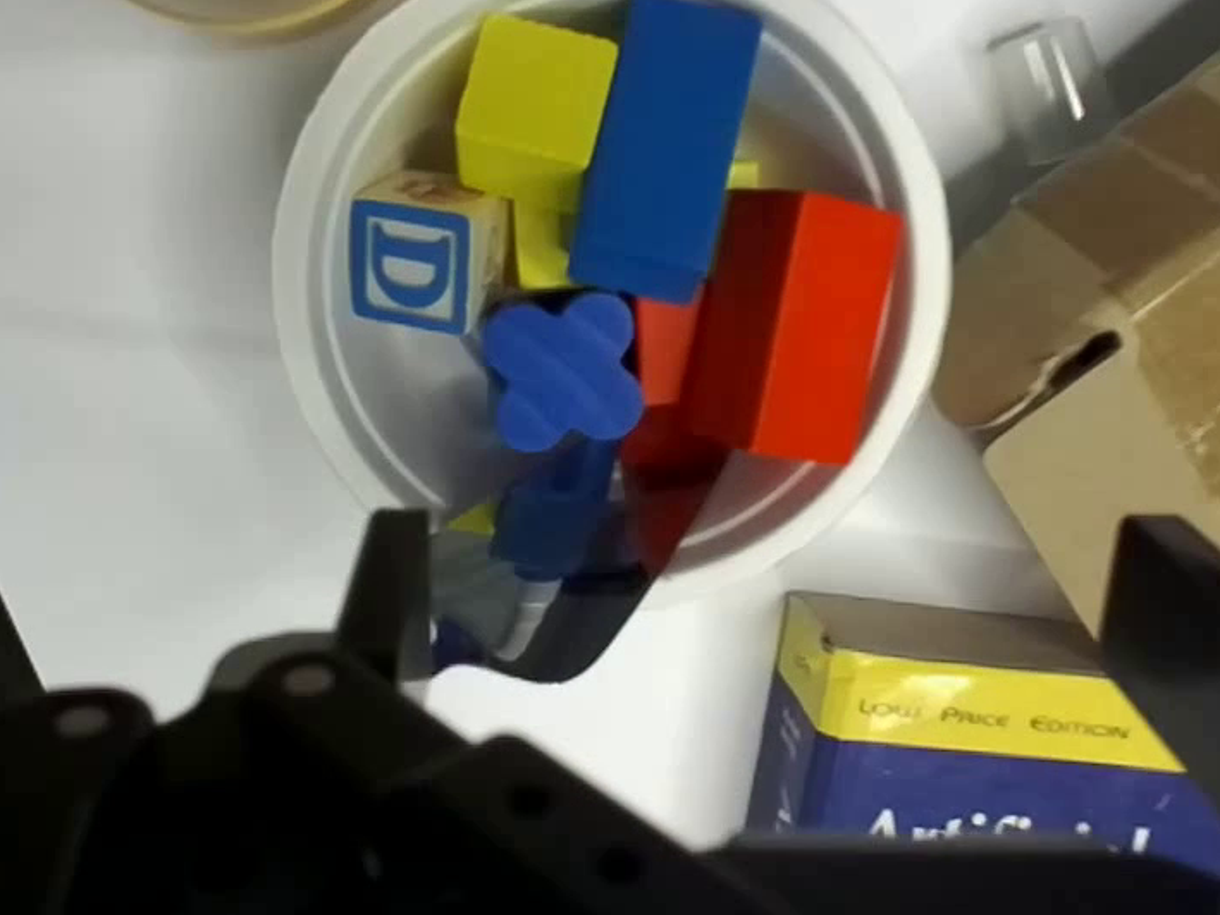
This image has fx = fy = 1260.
Wider than 1cm? I mean the blue rectangular block seen at column 647, row 224. Answer: Yes
Wider than 6cm? I mean the D-lettered alphabet cube seen at column 425, row 224. Answer: No
What's the end-to-end length of the blue rectangular block seen at column 647, row 224? Answer: 6.3cm
distance from camera to the white bowl? Answer: 30.3cm
